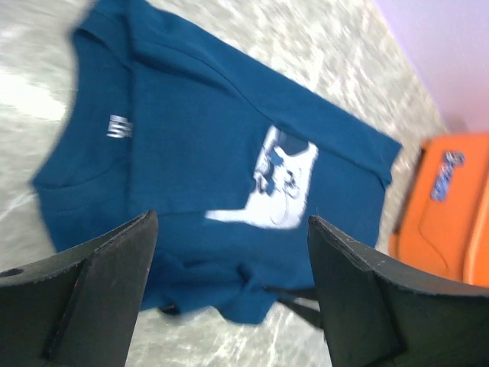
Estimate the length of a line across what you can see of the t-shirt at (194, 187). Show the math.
Actual size: about 29.0 cm
Edges: (152, 261), (265, 66)
Size in pixels = sqrt((265 - 152)^2 + (261 - 66)^2) = 225 px
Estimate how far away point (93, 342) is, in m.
0.088
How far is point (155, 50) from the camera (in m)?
0.291
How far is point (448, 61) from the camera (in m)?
0.629
